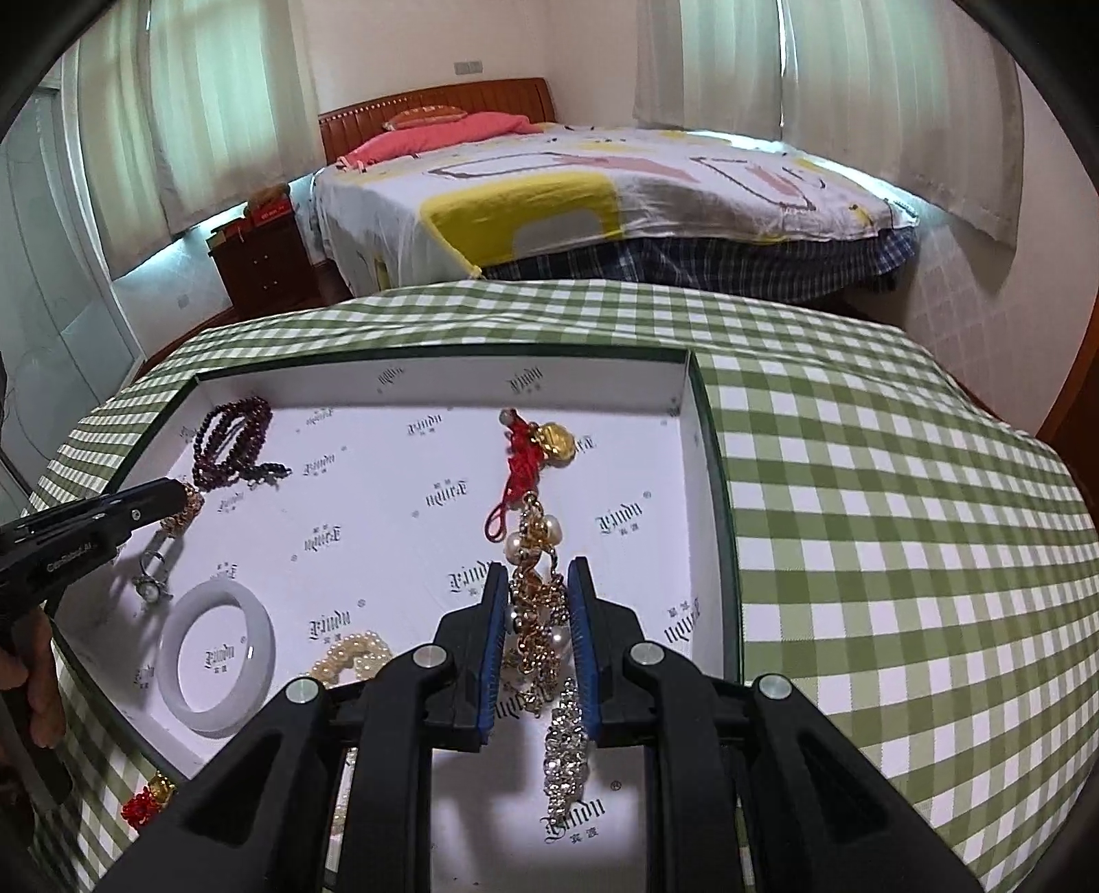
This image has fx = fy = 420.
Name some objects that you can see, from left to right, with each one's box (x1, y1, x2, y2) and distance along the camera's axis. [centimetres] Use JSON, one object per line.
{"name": "white box", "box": [56, 345, 740, 891], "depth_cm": 19.4}
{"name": "white bangle", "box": [155, 578, 275, 737], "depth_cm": 11.7}
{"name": "brown wooden nightstand", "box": [209, 213, 317, 319], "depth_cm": 154.9}
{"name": "pearl necklace", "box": [308, 631, 393, 835], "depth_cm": 12.4}
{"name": "bed", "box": [313, 78, 917, 305], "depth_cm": 43.8}
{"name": "red pillow", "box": [339, 112, 543, 169], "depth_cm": 146.9}
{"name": "red cord gold pendant", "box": [484, 409, 576, 543], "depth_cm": 17.9}

